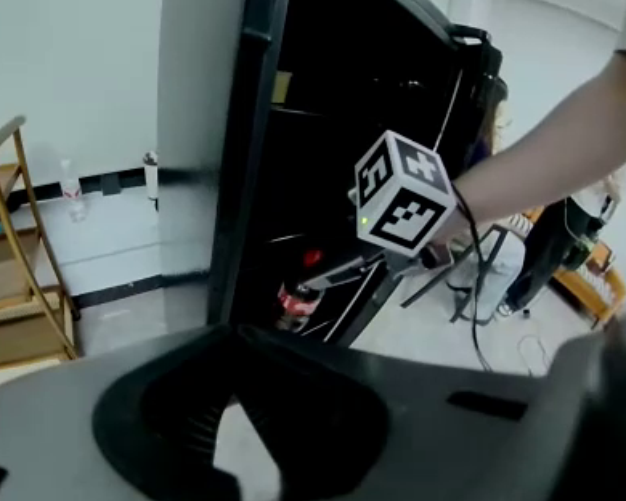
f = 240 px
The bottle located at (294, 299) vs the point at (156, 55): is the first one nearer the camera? yes
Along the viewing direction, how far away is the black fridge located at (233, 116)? 15.7 cm
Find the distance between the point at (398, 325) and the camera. 133.8 cm
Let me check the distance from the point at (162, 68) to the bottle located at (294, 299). 43.9 cm
